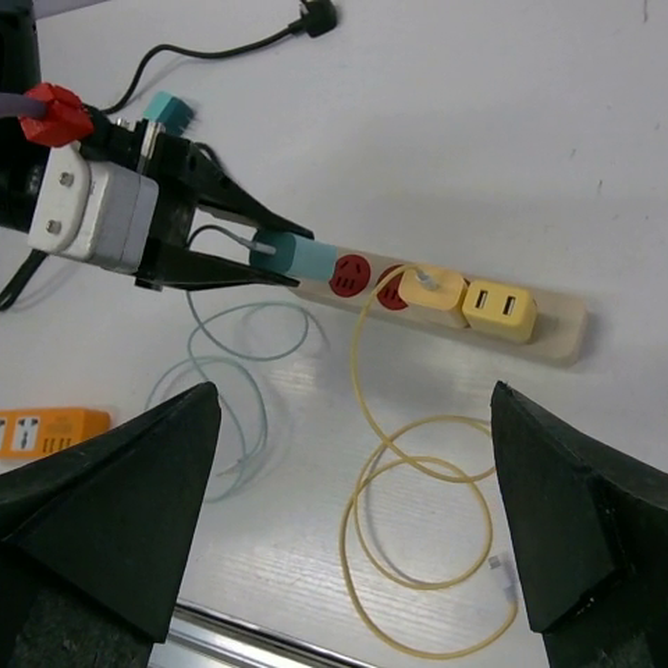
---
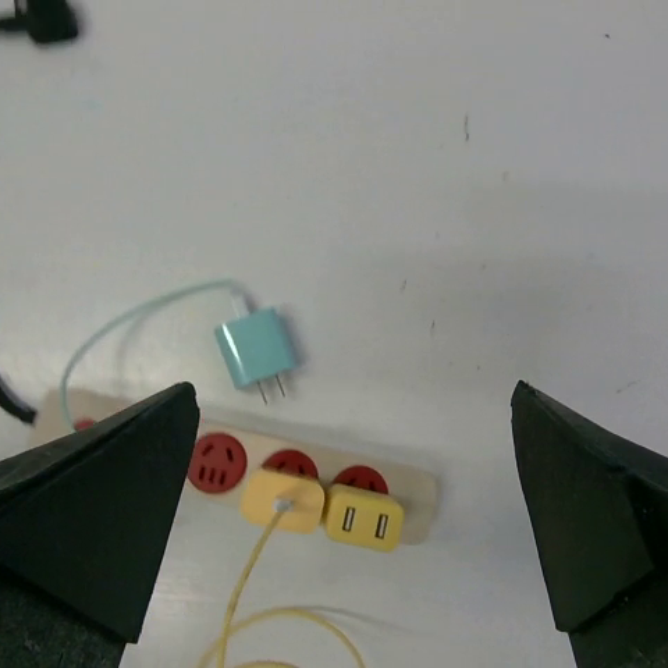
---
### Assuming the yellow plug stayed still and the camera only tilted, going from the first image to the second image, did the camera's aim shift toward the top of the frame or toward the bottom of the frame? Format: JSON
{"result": "toward the top of the frame"}

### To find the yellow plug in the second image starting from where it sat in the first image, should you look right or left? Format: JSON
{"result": "left"}

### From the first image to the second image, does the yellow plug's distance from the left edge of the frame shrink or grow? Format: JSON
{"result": "shrink"}

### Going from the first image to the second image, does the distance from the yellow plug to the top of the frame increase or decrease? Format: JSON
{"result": "increase"}

